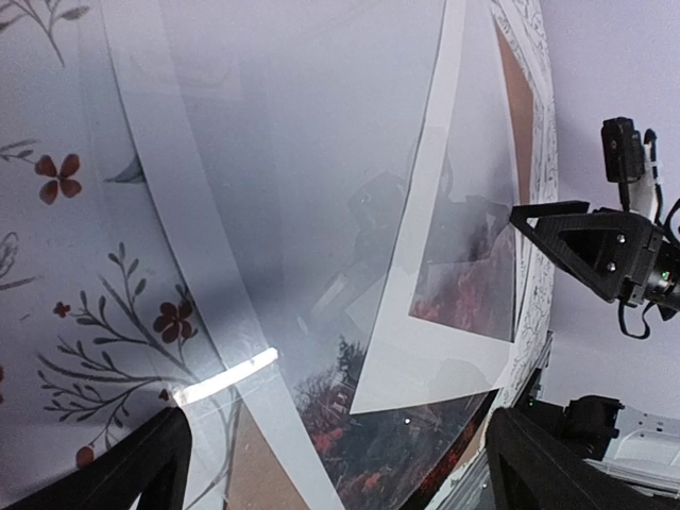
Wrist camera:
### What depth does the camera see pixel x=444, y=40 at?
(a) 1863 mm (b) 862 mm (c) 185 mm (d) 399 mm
(c)

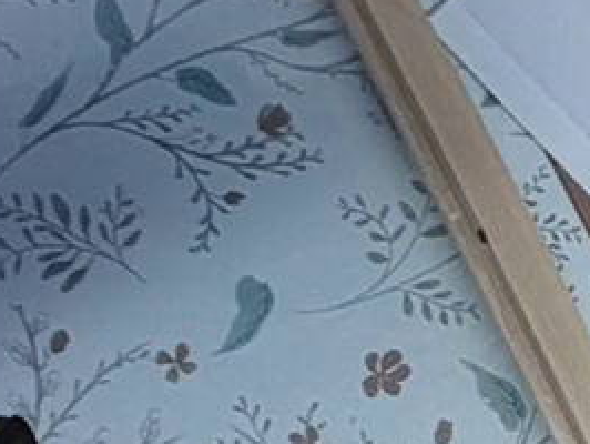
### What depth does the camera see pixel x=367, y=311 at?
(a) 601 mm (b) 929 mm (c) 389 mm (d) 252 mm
(d)

